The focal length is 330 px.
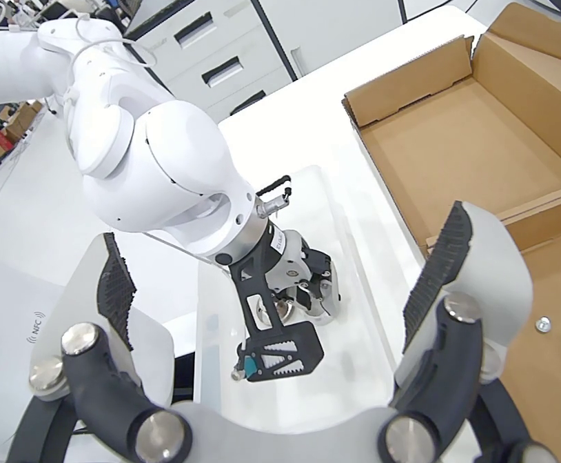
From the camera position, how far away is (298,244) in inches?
12.89

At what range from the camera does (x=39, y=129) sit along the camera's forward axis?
4118 millimetres

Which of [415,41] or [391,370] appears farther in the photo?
[415,41]

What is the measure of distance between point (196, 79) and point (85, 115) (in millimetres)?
861

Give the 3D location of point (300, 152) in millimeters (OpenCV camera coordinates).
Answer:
(31, -148, 618)

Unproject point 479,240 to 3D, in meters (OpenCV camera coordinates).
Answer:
(0.050, 0.002, 0.083)

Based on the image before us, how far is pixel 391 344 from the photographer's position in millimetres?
370

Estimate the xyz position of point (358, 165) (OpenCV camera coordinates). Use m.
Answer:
(0.120, -0.106, 0.530)

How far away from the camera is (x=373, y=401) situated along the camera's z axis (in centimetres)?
34.8

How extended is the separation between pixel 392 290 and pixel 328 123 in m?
0.359

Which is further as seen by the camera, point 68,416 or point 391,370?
point 391,370

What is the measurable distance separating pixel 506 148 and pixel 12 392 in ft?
2.170

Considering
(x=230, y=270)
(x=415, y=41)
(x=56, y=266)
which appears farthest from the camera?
(x=56, y=266)

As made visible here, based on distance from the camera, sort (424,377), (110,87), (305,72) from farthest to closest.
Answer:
(305,72) → (110,87) → (424,377)

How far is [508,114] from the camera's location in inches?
17.64

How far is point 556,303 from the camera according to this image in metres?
0.313

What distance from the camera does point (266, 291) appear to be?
0.272m

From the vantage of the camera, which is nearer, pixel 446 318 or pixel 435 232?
pixel 446 318

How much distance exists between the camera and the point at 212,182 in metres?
0.237

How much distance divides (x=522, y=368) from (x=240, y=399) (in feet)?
1.026

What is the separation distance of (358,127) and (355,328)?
0.349 meters

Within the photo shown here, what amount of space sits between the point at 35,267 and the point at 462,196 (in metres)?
2.683

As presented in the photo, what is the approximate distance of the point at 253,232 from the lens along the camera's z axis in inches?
11.15
